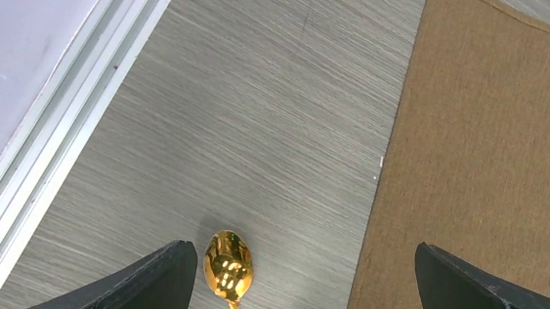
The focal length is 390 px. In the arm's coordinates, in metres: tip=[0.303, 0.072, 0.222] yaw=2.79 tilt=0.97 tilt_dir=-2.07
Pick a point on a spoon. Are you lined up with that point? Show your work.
Spoon: at (229, 270)
Spot straight below the gripper: (258, 239)
Gap right in the image ≈ -0.027 m
Gap up in the image ≈ -0.025 m
Image right, in the arm's axes = (cos(yaw), sin(yaw)) = (cos(2.79), sin(2.79)) = (-0.939, 0.344)
Image up, in the arm's axes = (-sin(yaw), cos(yaw)) = (-0.344, -0.939)
Move = gap right × image right + gap up × image up = -0.027 × (-0.939, 0.344) + (-0.025) × (-0.344, -0.939) = (0.034, 0.014) m
New position = tip + move = (0.303, 0.072) + (0.034, 0.014) = (0.337, 0.086) m
Distance to move = √(0.034² + 0.014²) = 0.037 m
Lined up (within 0.02 m)? 0.037 ≥ 0.02, so no
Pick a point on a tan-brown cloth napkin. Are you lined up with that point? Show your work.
Tan-brown cloth napkin: at (504, 171)
Spot straight below the gripper: (258, 239)
Gap right in the image ≈ 0.261 m
Gap up in the image ≈ 0.071 m
Image right, in the arm's axes = (cos(yaw), sin(yaw)) = (cos(2.79), sin(2.79)) = (-0.939, 0.344)
Image up, in the arm's axes = (-sin(yaw), cos(yaw)) = (-0.344, -0.939)
Move = gap right × image right + gap up × image up = 0.261 × (-0.939, 0.344) + 0.071 × (-0.344, -0.939) = (-0.270, 0.023) m
New position = tip + move = (0.303, 0.072) + (-0.270, 0.023) = (0.033, 0.095) m
Distance to move = √((-0.270)² + 0.023²) = 0.271 m
Lined up (within 0.02 m)? 0.271 ≥ 0.02, so no
